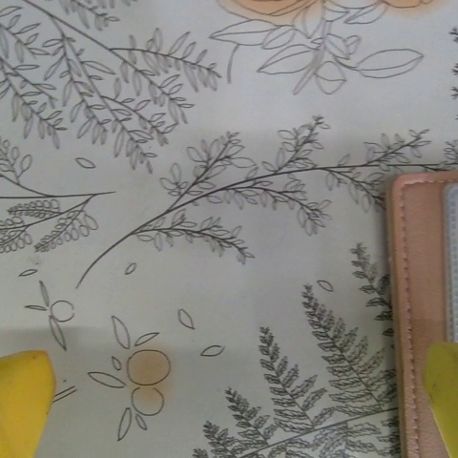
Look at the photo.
Ignoring sideways offset, the salmon-brown stitched card holder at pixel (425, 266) is ahead of the fingertips along the approach axis by 2.7 cm.
The left-right offset of the salmon-brown stitched card holder with respect to the end effector is 5.7 cm to the right.
